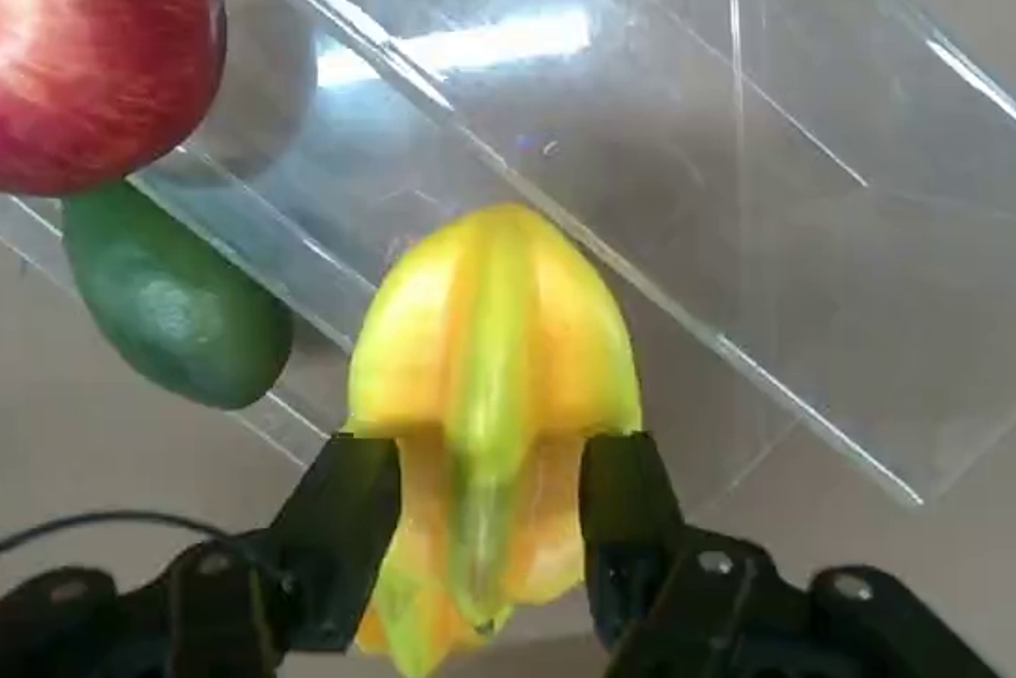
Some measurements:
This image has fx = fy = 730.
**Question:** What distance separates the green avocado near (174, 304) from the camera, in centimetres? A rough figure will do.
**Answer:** 23 cm

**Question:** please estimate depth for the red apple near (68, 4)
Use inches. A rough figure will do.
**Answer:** 5 in

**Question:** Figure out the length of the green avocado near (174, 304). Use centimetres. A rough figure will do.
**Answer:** 9 cm

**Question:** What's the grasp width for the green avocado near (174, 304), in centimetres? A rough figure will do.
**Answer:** 5 cm

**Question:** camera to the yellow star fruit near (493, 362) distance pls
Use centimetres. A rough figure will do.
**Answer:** 15 cm

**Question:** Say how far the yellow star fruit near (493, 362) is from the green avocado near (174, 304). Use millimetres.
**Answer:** 130 mm

